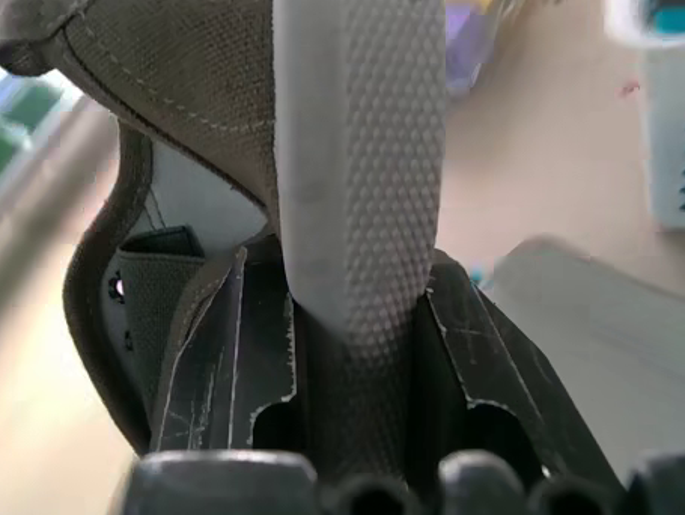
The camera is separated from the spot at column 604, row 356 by 27.8 centimetres.
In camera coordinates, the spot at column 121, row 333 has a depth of 15.0 centimetres.
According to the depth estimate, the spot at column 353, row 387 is 7.3 centimetres from the camera.
